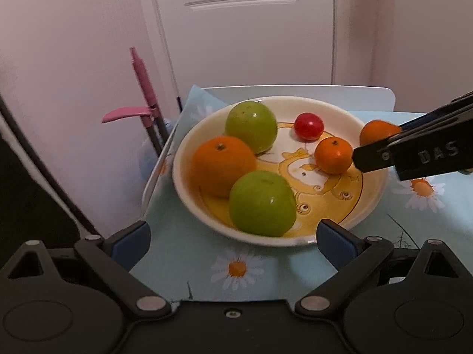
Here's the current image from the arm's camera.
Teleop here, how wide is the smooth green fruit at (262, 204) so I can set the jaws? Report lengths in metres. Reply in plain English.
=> A grasp on the smooth green fruit at (262, 204) requires a jaw opening of about 0.048 metres.
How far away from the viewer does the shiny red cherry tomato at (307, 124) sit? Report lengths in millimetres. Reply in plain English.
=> From the viewpoint of this photo, the shiny red cherry tomato at (307, 124) is 288 millimetres away.
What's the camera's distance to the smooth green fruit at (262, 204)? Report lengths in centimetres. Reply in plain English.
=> The distance between the lens and the smooth green fruit at (262, 204) is 18.7 centimetres.
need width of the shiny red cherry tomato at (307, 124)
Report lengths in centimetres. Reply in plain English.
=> The physical width of the shiny red cherry tomato at (307, 124) comes out to 3.4 centimetres.
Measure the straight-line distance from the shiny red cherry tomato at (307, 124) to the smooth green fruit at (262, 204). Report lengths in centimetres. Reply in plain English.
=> Measured in 3D, the distance from the shiny red cherry tomato at (307, 124) to the smooth green fruit at (262, 204) is 13.6 centimetres.
